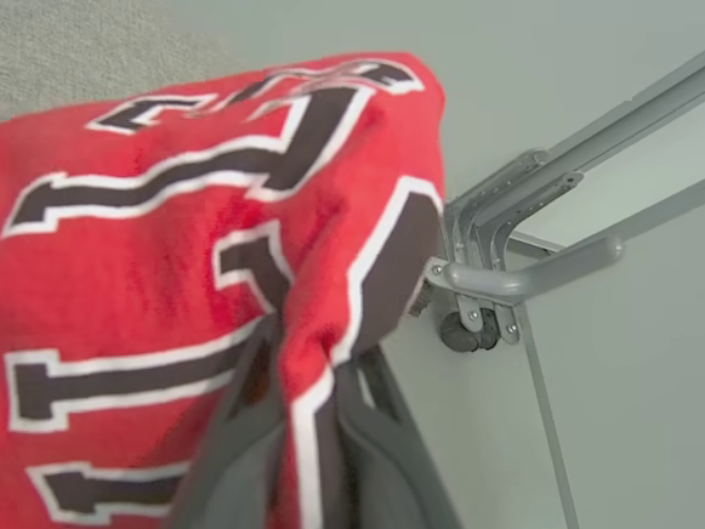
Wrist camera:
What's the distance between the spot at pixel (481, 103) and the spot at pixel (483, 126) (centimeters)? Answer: I'd say 4.6 cm.
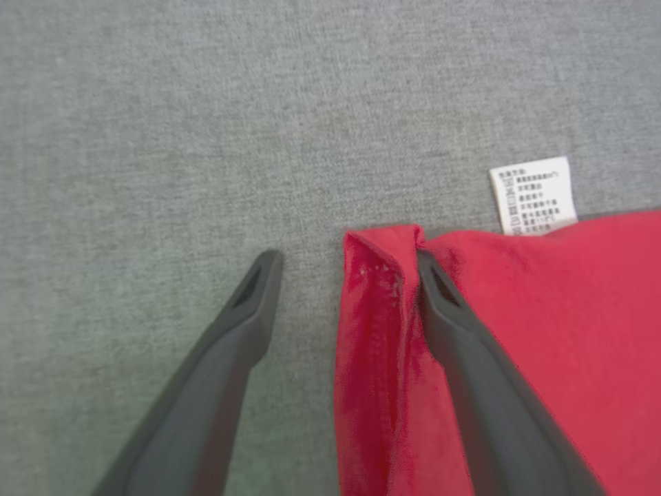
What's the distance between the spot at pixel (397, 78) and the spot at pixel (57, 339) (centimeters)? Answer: I'd say 12.9 cm.
